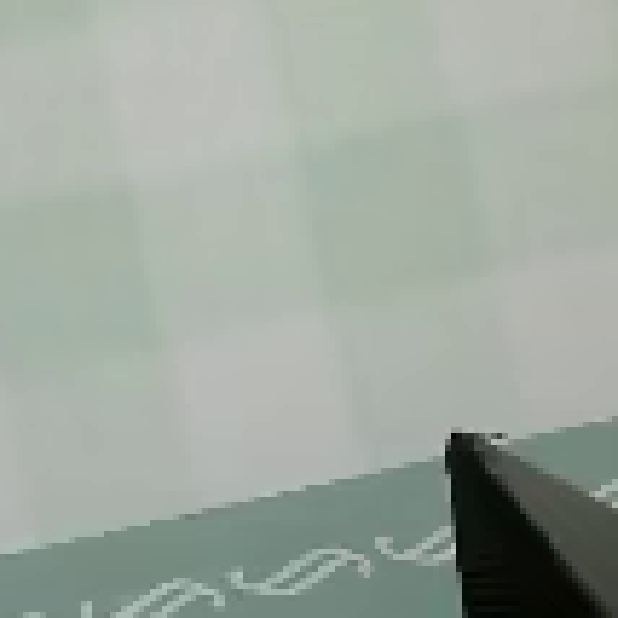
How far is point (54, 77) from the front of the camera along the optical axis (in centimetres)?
31.8

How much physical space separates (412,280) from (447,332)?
0.56 inches

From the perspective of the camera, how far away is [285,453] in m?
0.32

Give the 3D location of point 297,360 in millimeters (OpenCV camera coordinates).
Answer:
(-3, 12, 318)

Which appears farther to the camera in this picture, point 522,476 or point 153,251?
point 153,251

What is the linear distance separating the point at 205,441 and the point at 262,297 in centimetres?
3.5

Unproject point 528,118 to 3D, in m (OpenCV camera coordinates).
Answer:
(0.051, -0.044, 0.325)

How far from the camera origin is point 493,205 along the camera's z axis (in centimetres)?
32.3

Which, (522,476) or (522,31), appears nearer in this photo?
(522,476)

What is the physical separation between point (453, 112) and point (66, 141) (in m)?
0.09

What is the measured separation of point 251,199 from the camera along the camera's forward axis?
1.047 feet

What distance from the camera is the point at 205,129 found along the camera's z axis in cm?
31.9

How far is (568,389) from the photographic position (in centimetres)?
32.2

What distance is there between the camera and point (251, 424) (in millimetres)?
316

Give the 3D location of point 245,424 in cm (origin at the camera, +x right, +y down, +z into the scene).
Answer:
(-1.4, 2.6, 31.6)

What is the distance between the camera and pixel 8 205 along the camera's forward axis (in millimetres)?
315

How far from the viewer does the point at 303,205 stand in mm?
320

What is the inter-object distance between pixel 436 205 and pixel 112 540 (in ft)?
0.35

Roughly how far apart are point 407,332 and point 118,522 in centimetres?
7.8

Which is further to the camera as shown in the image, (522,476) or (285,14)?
(285,14)
